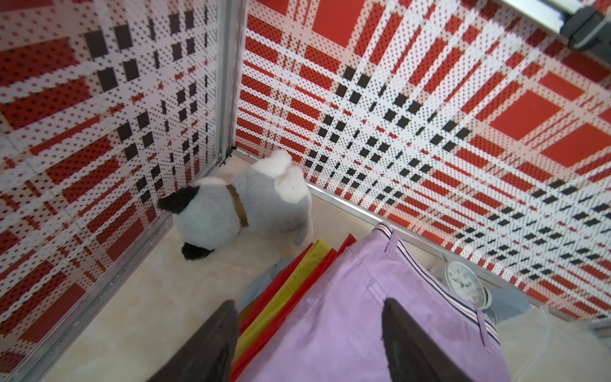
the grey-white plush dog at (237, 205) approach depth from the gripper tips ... 0.26 m.
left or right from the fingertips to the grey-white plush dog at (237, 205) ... Left.
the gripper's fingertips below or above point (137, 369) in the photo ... Above.
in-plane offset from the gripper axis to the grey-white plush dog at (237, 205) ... Left 0.12 m, down 0.10 m.
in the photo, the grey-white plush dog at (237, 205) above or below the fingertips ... Above.
